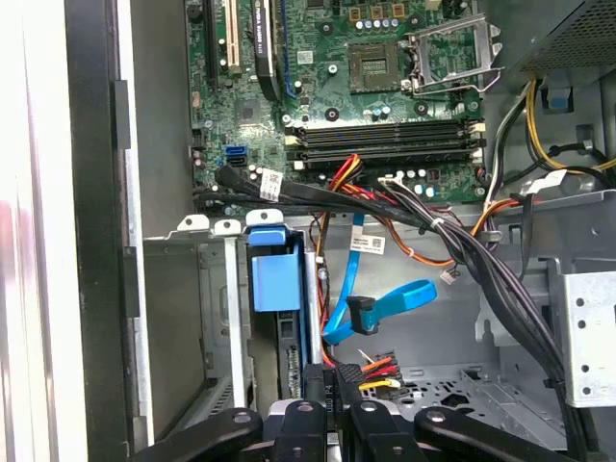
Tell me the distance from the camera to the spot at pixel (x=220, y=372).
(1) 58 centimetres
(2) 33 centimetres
2
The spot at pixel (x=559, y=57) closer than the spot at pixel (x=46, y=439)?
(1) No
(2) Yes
2
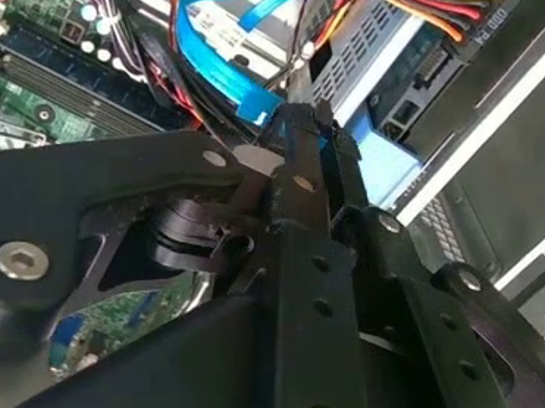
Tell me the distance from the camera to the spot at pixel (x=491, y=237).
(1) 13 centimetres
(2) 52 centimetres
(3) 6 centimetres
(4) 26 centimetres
4
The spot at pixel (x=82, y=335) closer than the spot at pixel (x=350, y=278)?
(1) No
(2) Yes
1
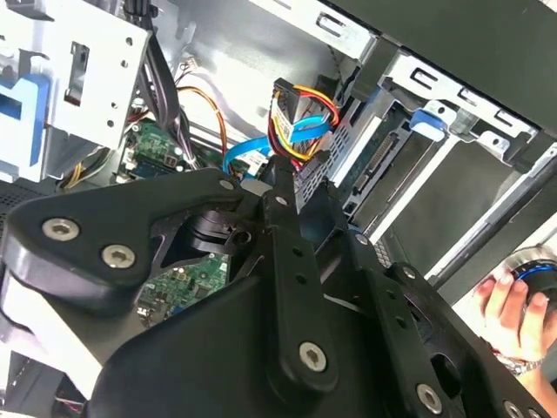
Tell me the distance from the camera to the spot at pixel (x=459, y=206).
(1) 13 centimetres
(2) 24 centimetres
2
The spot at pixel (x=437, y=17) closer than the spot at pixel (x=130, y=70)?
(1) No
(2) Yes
2
